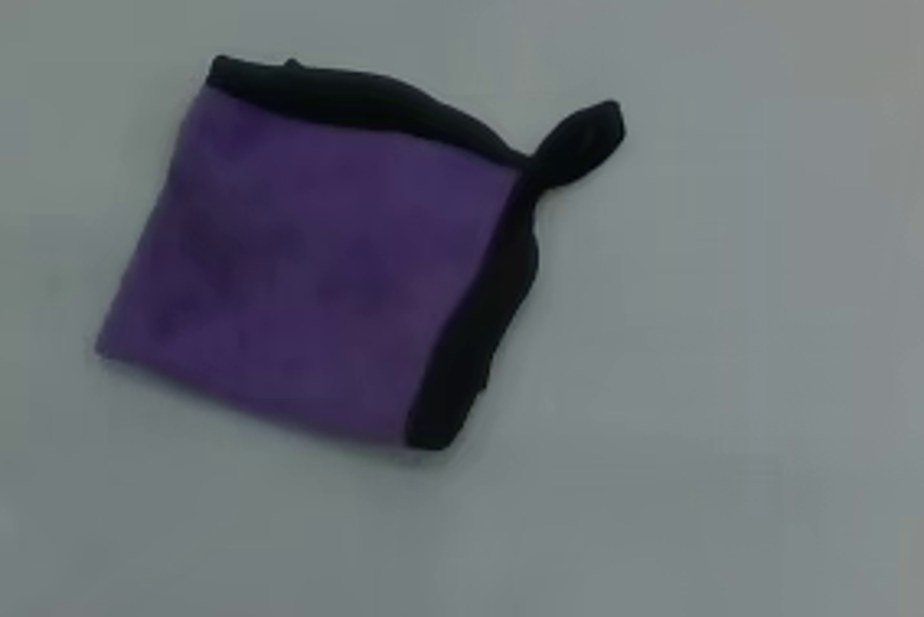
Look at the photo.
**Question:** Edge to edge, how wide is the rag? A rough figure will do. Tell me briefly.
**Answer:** To fit around the rag, the fingers should spread 12 cm.

